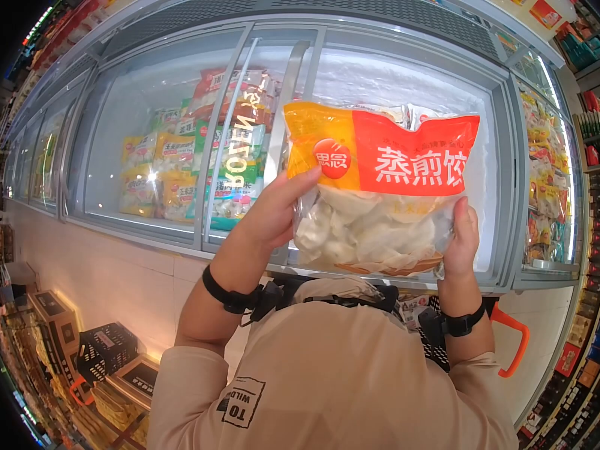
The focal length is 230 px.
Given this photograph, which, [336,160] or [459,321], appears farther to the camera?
[459,321]

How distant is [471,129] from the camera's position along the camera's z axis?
190 mm

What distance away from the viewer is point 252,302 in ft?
1.060

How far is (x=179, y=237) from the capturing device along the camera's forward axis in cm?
52.5

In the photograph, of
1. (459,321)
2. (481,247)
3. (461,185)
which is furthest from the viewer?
(481,247)

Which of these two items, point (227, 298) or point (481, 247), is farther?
point (481, 247)

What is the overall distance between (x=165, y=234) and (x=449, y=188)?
611mm

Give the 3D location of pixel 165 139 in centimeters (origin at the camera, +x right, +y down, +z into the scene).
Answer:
(-53.0, -33.3, 74.9)

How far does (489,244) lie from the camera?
51.5 centimetres

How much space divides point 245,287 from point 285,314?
7.2 centimetres

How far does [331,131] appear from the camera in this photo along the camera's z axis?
0.229 metres

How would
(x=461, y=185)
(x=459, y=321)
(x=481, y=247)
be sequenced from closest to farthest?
1. (x=461, y=185)
2. (x=459, y=321)
3. (x=481, y=247)

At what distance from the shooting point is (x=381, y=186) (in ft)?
0.704

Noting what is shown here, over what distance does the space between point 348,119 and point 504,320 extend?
0.872 m

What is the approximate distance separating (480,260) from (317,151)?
0.645 metres

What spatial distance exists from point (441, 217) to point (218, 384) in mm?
334

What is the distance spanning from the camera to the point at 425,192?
7.99 inches

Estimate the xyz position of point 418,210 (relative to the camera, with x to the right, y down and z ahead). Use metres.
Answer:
(0.121, -0.015, 0.217)

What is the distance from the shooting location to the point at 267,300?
0.335 m

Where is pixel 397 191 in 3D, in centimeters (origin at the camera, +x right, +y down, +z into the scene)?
(9.4, -3.3, 20.9)

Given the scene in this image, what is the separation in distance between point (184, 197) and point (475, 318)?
3.239 ft

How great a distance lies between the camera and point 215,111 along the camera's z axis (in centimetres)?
47.7
